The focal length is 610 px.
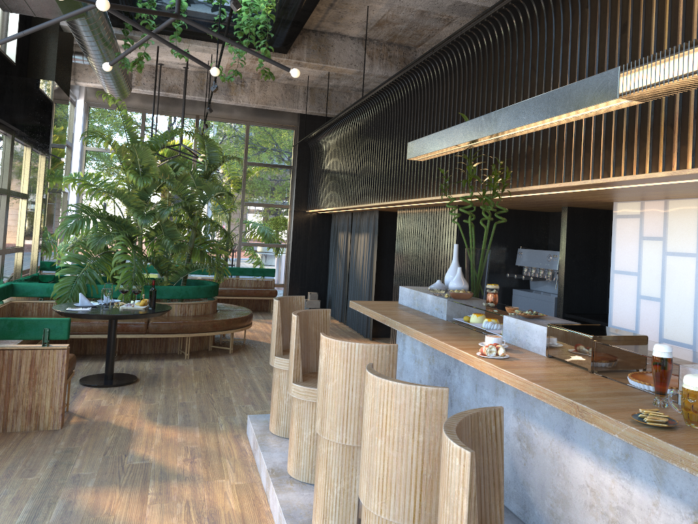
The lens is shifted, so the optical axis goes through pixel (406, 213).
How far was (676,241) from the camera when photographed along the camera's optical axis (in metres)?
4.49

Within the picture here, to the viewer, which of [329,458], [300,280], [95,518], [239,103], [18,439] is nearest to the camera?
[329,458]

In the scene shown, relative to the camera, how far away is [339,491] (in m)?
2.88

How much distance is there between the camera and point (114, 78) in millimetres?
8106

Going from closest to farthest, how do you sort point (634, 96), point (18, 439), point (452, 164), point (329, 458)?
1. point (634, 96)
2. point (329, 458)
3. point (18, 439)
4. point (452, 164)

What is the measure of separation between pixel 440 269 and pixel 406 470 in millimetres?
5130

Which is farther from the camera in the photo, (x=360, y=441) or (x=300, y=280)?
(x=300, y=280)

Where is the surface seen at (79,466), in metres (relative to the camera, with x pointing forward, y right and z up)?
(3.99, -2.16, -1.67)

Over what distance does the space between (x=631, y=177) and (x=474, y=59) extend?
253 cm

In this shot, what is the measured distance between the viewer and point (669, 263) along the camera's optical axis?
4.55 meters

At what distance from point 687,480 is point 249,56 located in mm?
7537

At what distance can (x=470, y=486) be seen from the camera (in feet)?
4.81

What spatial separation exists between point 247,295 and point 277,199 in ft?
6.82

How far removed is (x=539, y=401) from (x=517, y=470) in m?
0.46

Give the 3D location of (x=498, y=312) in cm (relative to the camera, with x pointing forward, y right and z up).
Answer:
(369, 56, -60)

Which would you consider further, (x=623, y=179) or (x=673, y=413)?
(x=623, y=179)

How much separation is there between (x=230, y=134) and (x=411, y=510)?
10982mm

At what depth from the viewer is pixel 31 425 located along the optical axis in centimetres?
460

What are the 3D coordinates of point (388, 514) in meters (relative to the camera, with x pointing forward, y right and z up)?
(2.12, -0.06, -1.05)

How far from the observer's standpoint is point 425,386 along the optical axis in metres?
2.10

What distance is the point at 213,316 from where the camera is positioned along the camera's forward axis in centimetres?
776

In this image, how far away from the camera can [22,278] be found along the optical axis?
23.5 feet

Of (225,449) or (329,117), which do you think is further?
(329,117)
